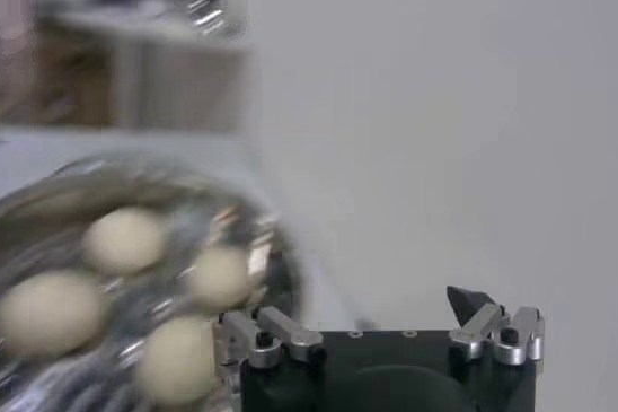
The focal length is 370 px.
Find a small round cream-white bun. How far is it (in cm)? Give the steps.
Pixel: (124, 239)
Endpoints: (110, 214), (141, 269)
Apparent size = sqrt((141 - 110)^2 + (269 - 214)^2) = 63 px
Actual size ≈ 7.1 cm
Depth = focal length * actual size / apparent size = 370 * 7.1 / 63 = 41.7 cm
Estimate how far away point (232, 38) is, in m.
0.898
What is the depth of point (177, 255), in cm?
44.7
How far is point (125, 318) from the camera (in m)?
0.371
